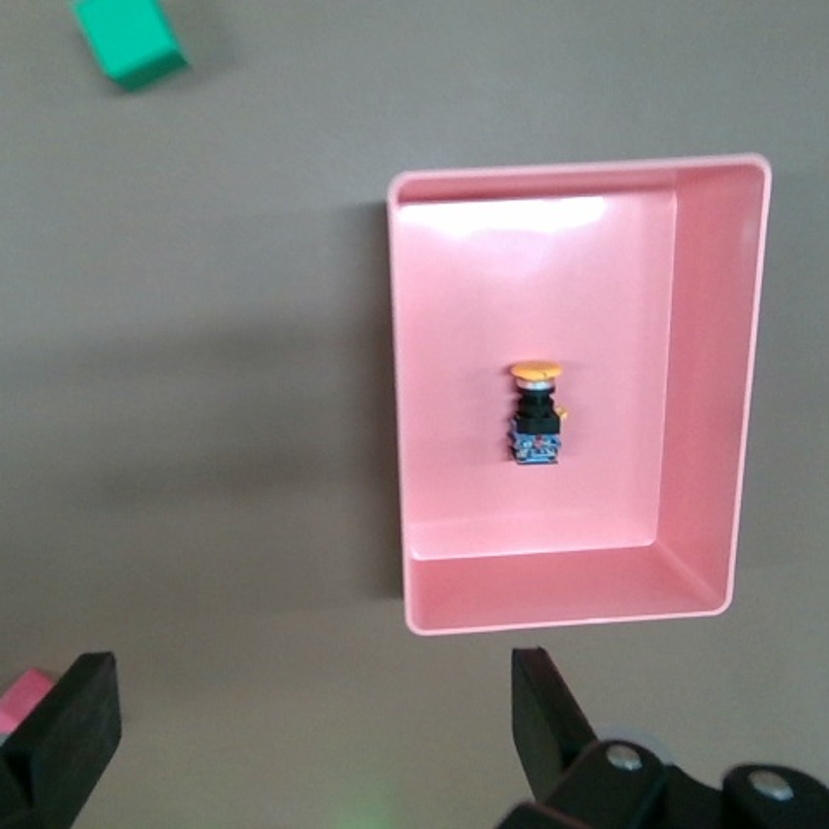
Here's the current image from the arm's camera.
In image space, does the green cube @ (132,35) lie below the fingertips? No
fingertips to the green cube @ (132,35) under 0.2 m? No
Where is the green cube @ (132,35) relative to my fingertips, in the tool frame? 0.136 m left / 0.277 m up / 0.306 m forward
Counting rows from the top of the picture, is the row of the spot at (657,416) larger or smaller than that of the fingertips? Smaller
